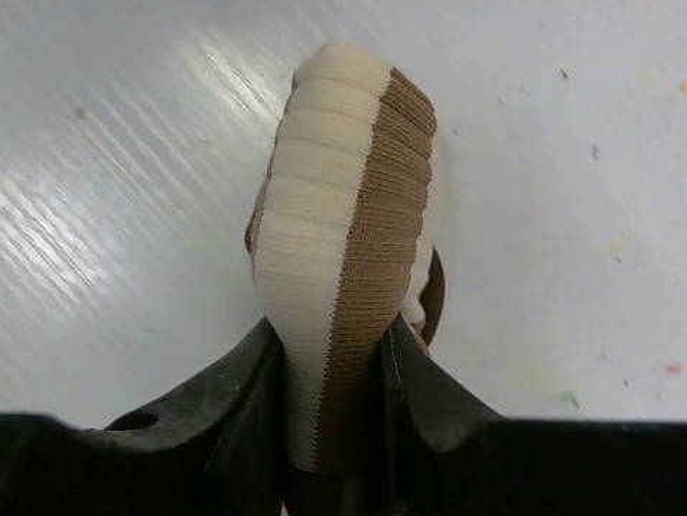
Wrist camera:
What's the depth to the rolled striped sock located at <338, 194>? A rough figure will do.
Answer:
11 centimeters or so.
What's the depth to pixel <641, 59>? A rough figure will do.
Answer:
18 centimeters or so.
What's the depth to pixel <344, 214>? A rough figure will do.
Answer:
11 centimeters or so.
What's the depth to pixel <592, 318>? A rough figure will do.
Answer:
18 centimeters or so.
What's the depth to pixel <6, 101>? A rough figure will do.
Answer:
15 centimeters or so.
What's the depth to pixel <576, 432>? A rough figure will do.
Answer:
3 centimeters or so.
